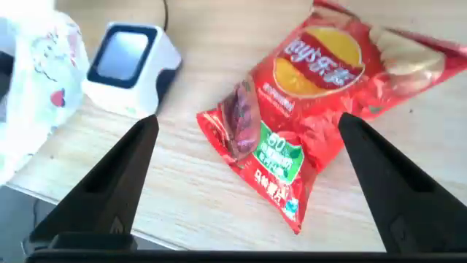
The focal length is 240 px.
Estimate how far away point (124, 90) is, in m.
0.296
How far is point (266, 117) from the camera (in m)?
0.237
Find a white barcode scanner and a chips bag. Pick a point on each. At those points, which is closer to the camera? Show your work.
White barcode scanner: at (135, 66), depth ≈ 30.4 cm
Chips bag: at (347, 66), depth ≈ 21.3 cm
Depths: 21.3 < 30.4
Closer: chips bag
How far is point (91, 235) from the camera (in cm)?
6.1
